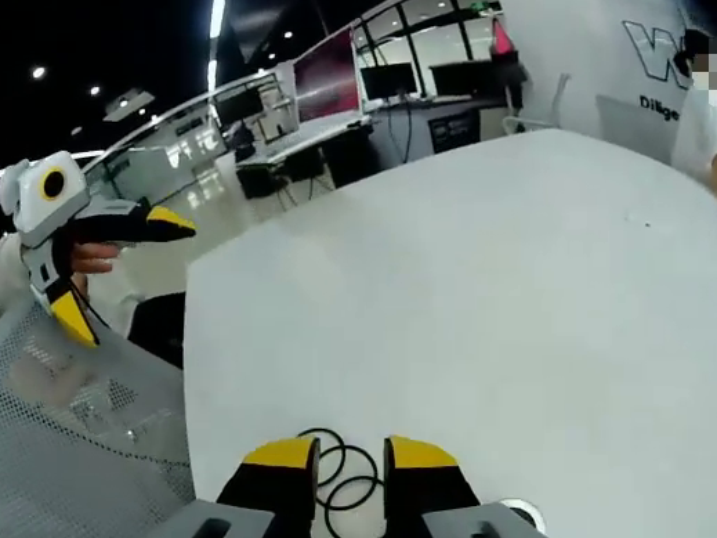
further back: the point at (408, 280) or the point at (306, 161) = point at (306, 161)
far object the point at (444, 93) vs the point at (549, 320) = point at (444, 93)
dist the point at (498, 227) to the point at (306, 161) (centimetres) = 356
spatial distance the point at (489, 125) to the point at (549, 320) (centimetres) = 226
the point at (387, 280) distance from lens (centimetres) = 29
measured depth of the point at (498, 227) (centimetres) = 32
